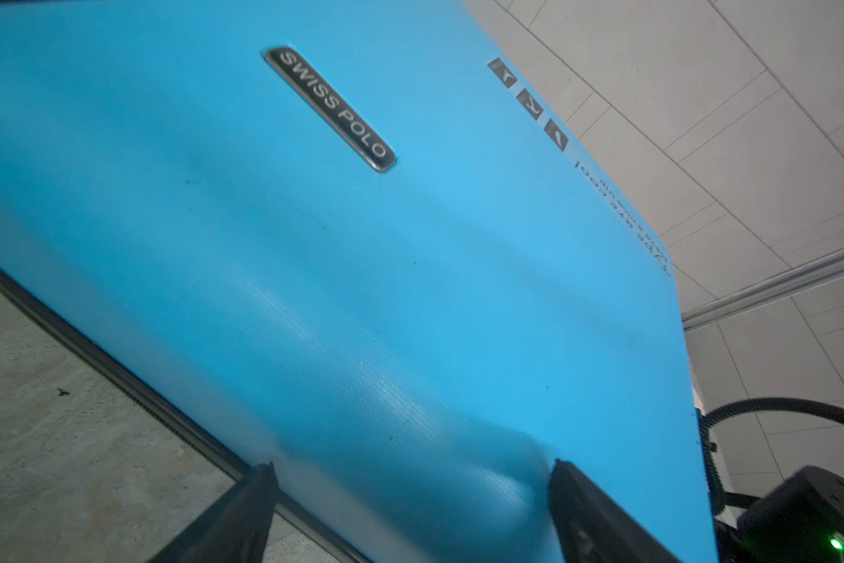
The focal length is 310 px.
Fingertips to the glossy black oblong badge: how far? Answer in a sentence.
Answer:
Distance from the claw tips to the glossy black oblong badge is estimated at 4.8 inches.
